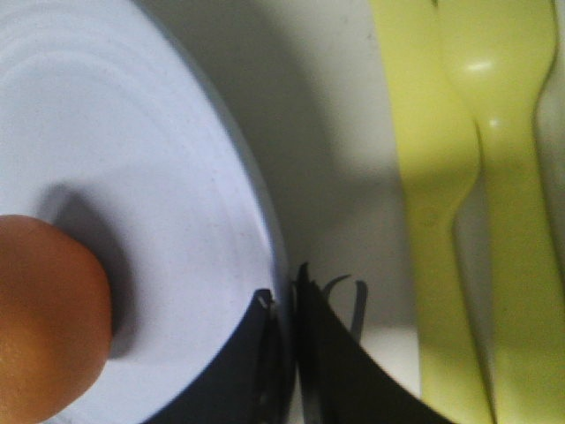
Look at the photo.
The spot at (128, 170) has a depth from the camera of 15 cm.
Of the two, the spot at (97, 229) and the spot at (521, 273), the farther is the spot at (97, 229).
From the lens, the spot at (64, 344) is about 14 cm away.
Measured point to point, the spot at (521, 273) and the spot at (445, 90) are 5 cm apart.
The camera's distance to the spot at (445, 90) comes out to 12 cm.
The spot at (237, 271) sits 14 cm from the camera.
